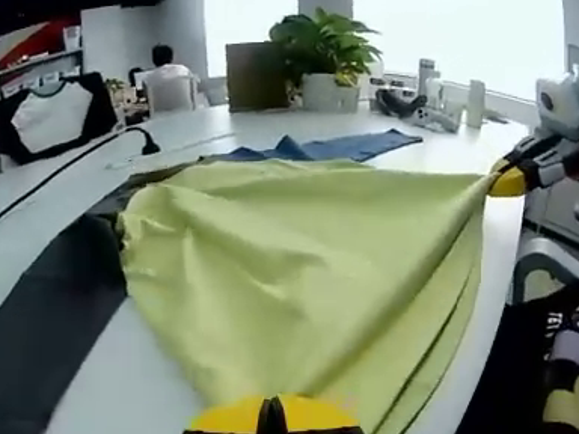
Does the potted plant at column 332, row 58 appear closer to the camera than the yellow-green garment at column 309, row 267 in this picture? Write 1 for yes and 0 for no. 0
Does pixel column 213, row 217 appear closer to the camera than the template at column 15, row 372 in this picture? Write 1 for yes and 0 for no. 0
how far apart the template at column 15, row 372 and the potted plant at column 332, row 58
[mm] My estimate is 1045 mm.
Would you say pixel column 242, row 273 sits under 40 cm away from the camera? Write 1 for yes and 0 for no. 1
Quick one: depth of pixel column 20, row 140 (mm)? I'd say 763 mm.
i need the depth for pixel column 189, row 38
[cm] 405.9 cm.
